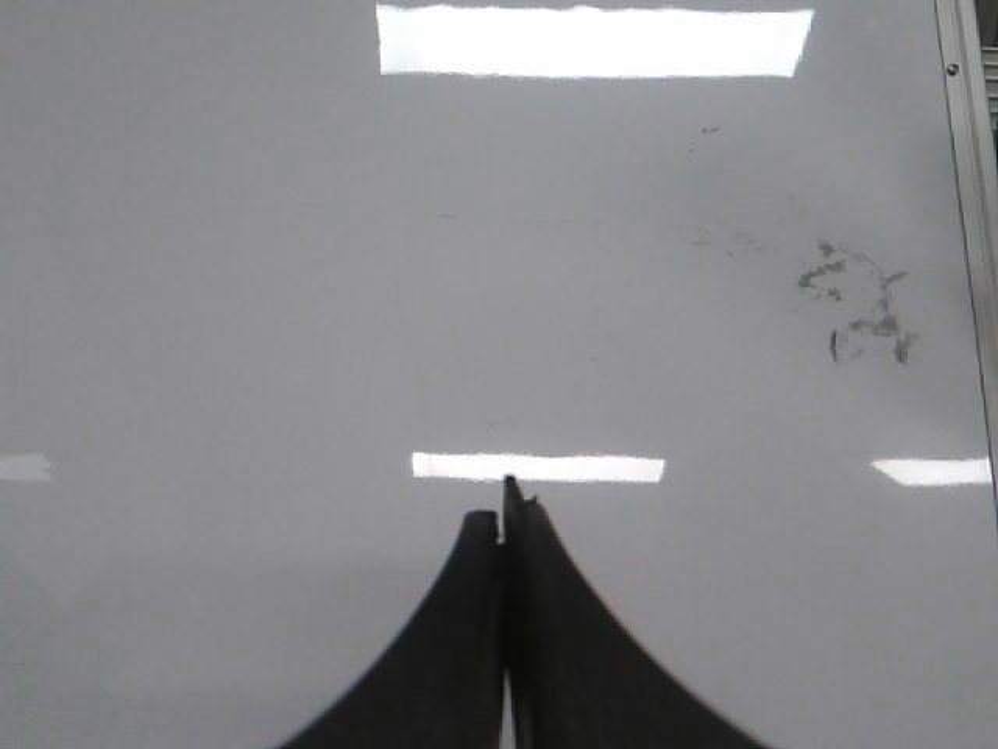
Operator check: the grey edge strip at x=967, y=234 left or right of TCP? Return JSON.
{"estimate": "right"}
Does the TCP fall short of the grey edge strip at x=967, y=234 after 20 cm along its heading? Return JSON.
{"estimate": true}
